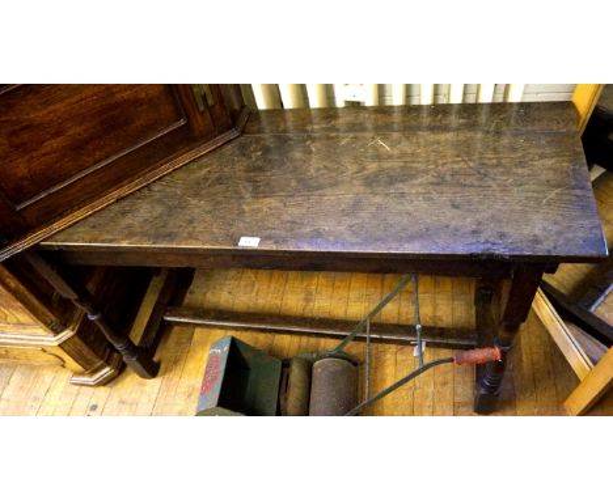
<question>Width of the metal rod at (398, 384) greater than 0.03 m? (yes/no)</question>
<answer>no</answer>
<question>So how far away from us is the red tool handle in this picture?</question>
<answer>1.92 m</answer>
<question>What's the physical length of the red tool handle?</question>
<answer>0.12 m</answer>
